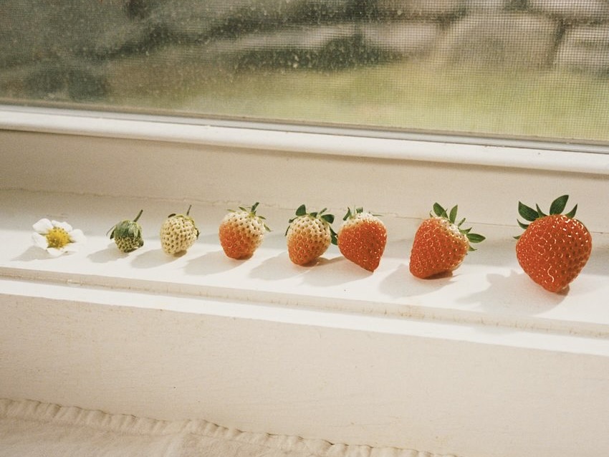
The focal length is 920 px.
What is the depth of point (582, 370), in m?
0.379
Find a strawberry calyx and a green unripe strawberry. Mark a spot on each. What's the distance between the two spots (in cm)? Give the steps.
Strawberry calyx: pixel (540, 214), depth ≈ 40.9 cm
Green unripe strawberry: pixel (127, 234), depth ≈ 43.2 cm
Gap across the image ≈ 18.8 cm
Depth gap = 43.2 - 40.9 = 2.3 cm
Straight-line distance = sqrt(gap across the image^2 + depth gap^2) = sqrt(18.8^2 + 2.3^2) = 18.9 cm
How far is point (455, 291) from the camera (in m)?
0.405
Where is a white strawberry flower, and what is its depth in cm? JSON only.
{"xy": [56, 237], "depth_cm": 44.0}
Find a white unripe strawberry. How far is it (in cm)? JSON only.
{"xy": [309, 236], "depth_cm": 41.5}
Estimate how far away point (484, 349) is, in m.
0.383
